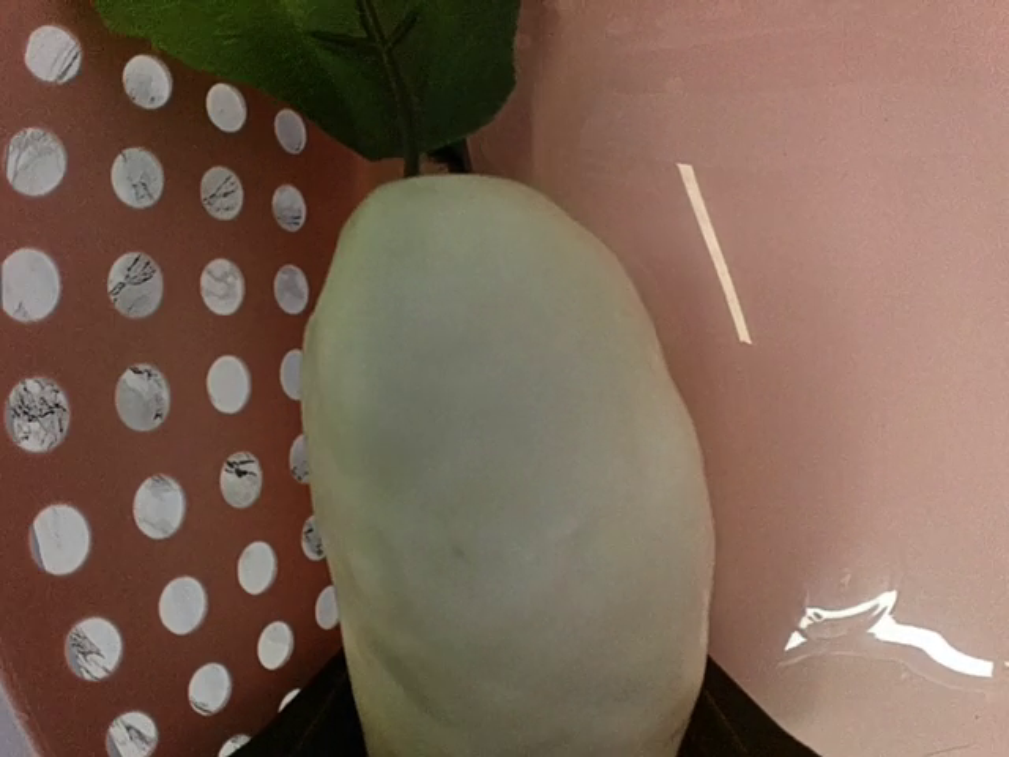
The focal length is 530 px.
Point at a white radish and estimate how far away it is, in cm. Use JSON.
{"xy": [513, 516], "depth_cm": 5.7}
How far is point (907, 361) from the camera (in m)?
0.08
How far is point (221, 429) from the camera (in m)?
0.07
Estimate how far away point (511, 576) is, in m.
0.06
